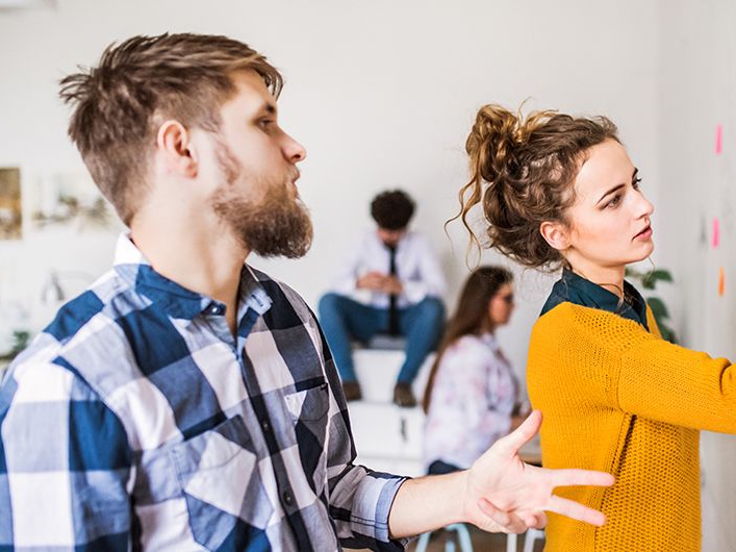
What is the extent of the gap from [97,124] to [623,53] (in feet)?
15.3

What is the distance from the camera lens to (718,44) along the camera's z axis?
2.49 metres

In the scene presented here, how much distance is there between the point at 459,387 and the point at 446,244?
241cm

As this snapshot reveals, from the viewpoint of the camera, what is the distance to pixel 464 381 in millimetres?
3478

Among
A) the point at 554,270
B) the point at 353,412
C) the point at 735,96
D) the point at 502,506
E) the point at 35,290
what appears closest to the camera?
the point at 502,506

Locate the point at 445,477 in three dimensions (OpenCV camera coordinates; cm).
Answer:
(11, 30, 130)

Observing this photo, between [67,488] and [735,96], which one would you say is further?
[735,96]

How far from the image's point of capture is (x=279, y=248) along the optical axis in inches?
48.2

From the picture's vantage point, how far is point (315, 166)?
582 cm

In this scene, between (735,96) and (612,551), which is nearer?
(612,551)

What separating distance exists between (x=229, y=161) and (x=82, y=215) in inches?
207

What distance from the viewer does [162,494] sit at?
3.46 ft

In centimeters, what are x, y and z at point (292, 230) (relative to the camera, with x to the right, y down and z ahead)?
(-10, -6, 121)

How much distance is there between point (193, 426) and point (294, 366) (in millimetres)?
225

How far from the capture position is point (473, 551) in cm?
384

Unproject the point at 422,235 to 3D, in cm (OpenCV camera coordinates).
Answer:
(33, -25, 538)

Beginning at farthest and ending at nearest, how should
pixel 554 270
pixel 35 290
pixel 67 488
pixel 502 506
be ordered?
pixel 35 290
pixel 554 270
pixel 502 506
pixel 67 488

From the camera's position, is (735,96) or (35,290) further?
(35,290)

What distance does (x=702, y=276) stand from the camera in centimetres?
292

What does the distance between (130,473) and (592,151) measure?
0.87 metres

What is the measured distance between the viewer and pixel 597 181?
141cm

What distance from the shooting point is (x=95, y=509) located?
1.00m

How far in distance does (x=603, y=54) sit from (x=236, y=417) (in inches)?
186
